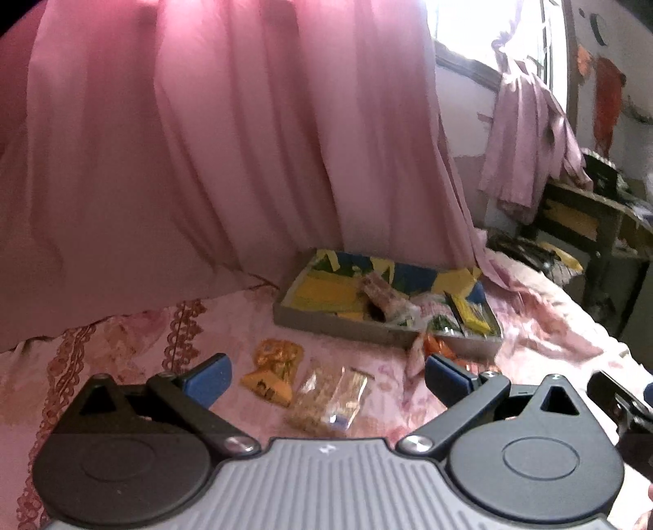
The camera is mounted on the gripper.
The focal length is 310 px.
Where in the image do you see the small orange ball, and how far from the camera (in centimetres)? I can't find the small orange ball in this picture.
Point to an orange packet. [273, 373]
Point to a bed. [134, 354]
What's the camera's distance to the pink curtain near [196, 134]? Looks like 41.9 cm.
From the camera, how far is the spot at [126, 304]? 40.8 cm, roughly.
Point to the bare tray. This photo doesn't show any bare tray.
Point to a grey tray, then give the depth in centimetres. [326, 326], 44.2 cm
